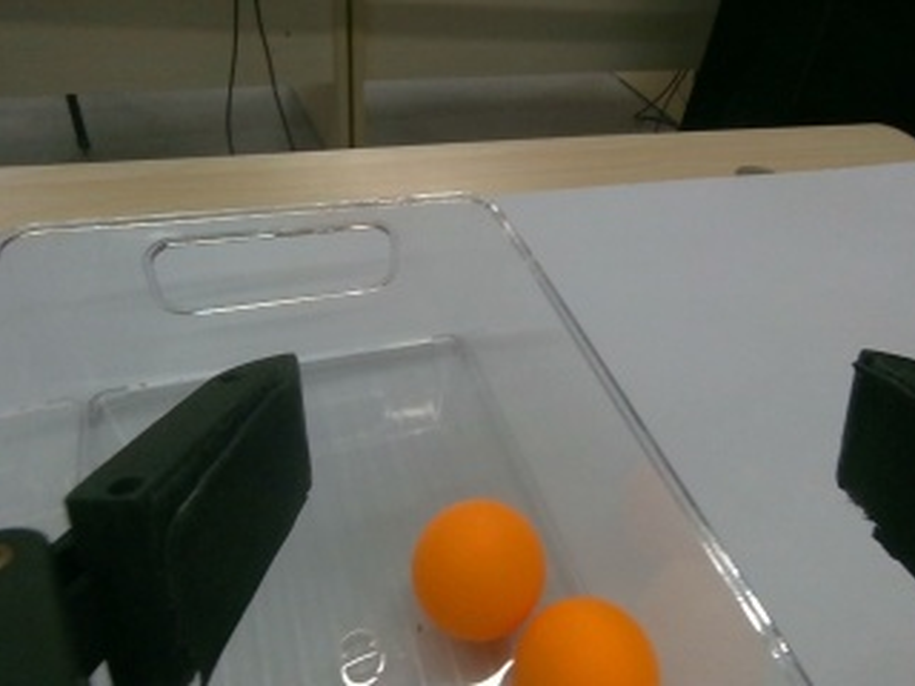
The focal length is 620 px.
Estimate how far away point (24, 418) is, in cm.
22.6
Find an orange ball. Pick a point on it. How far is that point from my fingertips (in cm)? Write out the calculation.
Where the fingertips would meet: pixel (565, 383), depth ≈ 11.4 cm
Orange ball: pixel (478, 550), depth ≈ 17.7 cm
Ahead = object depth - fingertip depth = 17.7 - 11.4 = 6.3 cm
Right of the fingertips ≈ -1.9 cm
Down from the fingertips ≈ 5.2 cm
Total distance = sqrt(ahead^2 + right^2 + down^2) = sqrt(6.3^2 + (-1.9)^2 + 5.2^2) = 8.4 cm
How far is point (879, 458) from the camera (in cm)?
8.4
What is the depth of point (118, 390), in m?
0.24
